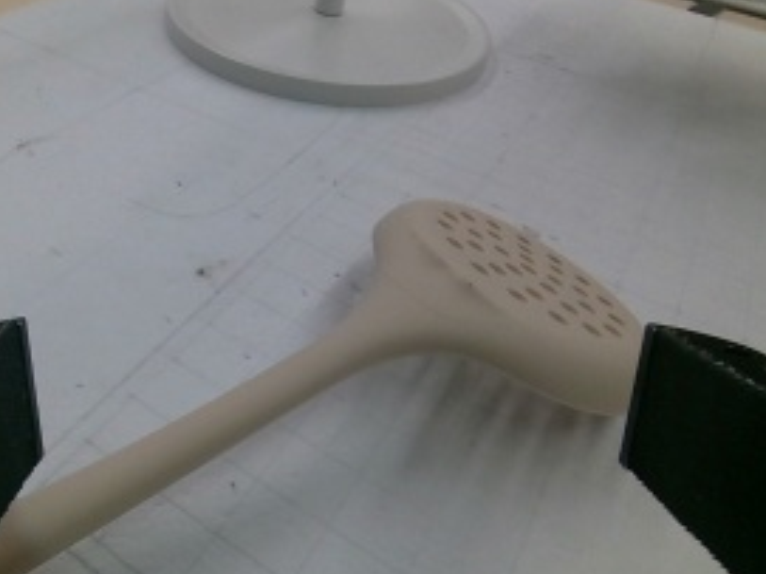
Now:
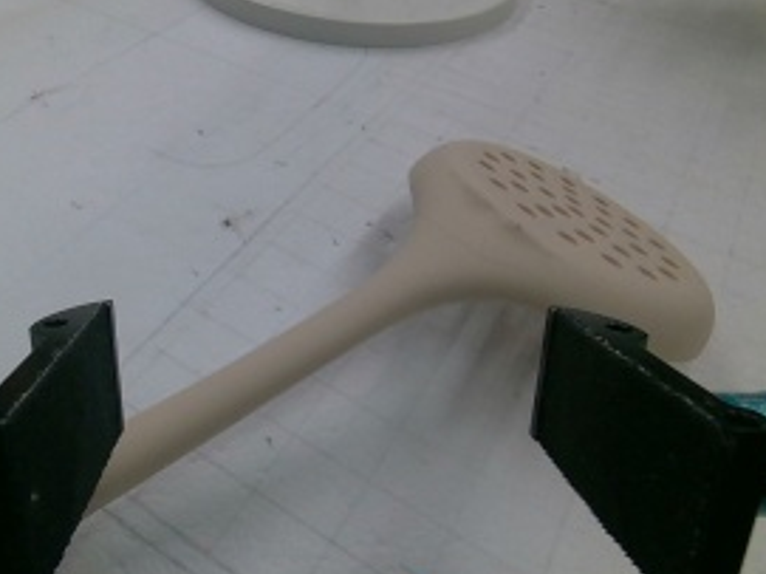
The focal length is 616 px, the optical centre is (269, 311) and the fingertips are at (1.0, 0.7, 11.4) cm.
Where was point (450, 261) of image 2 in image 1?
[406, 316]
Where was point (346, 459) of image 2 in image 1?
[306, 504]
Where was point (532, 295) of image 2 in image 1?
[481, 350]
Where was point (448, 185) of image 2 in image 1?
[406, 243]
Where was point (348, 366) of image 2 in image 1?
[313, 413]
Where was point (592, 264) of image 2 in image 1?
[538, 321]
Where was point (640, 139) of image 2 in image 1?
[596, 200]
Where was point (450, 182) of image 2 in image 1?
[409, 240]
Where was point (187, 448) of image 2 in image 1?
[153, 491]
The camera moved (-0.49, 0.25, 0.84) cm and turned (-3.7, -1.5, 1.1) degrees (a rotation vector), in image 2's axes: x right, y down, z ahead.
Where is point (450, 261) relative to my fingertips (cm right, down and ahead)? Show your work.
Same point in image 1: (406, 316)
Lens distortion: small
With the camera's turn undone = (406, 316) rotated by (3.7, 1.5, -1.1) degrees = (423, 273)
Parallax in x = 423 - 450 = -27 px
Pixels from centre = 423 - 269 = 154 px
Depth = (focal length × move right - pixels from centre × move ahead) / parallax = (616 × (-0.49) - 154 × 0.84) / (-27) = (-301.84 - 129.36) / (-27) = -431.2 / (-27) = 16.0 cm
Right of the camera = (x - centre x) × depth / focal length = (450 - 269) × 16.0 / 616 = 4.7 cm
Down from the camera = (y - centre y) × depth / focal length = (261 - 311) × 16.0 / 616 = -1.3 cm
Offset = (right, down, depth) - fingertips = (4.7, -1.3, 16.0) - (1.0, 0.7, 11.4) = (3.7, -2.0, 4.6) cm
Between the fingers? no
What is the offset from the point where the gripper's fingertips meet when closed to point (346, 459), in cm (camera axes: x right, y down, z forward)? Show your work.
Same point in image 1: (306, 504)
Lens distortion: small
With the camera's turn undone = (306, 504) rotated by (3.7, 1.5, -1.1) degrees = (325, 461)
Parallax in x = 325 - 346 = -21 px
Pixels from centre = 325 - 269 = 56 px
Depth = (focal length × move right - pixels from centre × move ahead) / parallax = (616 × (-0.49) - 56 × 0.84) / (-21) = (-301.84 - 47.04) / (-21) = -348.88 / (-21) = 16.6 cm
Right of the camera = (x - centre x) × depth / focal length = (346 - 269) × 16.6 / 616 = 2.1 cm
Down from the camera = (y - centre y) × depth / focal length = (459 - 311) × 16.6 / 616 = 4.0 cm
Offset = (right, down, depth) - fingertips = (2.1, 4.0, 16.6) - (1.0, 0.7, 11.4) = (1.1, 3.3, 5.2) cm
Between the fingers? no
